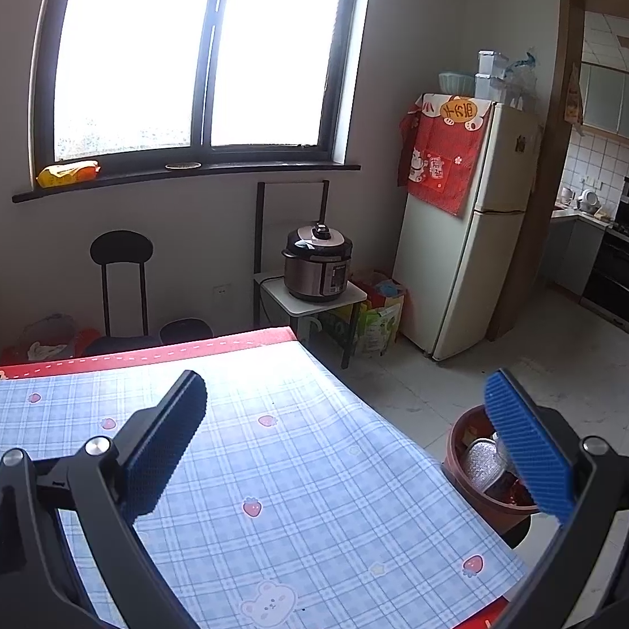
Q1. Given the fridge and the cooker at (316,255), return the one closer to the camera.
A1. Should be the cooker.

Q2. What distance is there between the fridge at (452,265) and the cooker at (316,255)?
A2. 2.3 ft

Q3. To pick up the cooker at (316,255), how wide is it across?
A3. Around 0.9 ft across.

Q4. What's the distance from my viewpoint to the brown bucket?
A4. About 1.4 ft.

